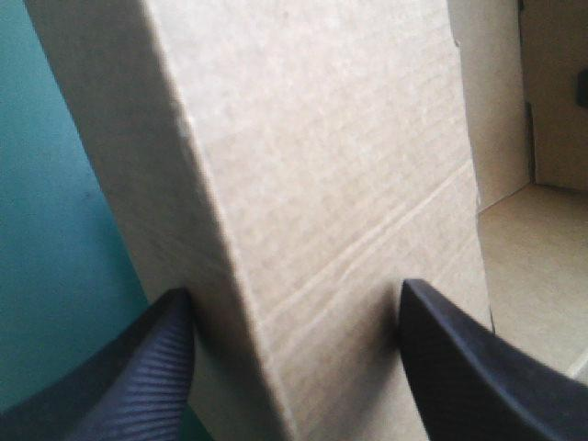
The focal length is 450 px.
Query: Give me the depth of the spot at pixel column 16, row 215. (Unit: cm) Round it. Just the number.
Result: 30
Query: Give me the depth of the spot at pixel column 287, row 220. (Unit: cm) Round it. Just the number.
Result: 10
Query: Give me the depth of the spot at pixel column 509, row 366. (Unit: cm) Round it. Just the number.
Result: 8
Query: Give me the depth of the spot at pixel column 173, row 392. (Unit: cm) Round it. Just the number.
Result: 10
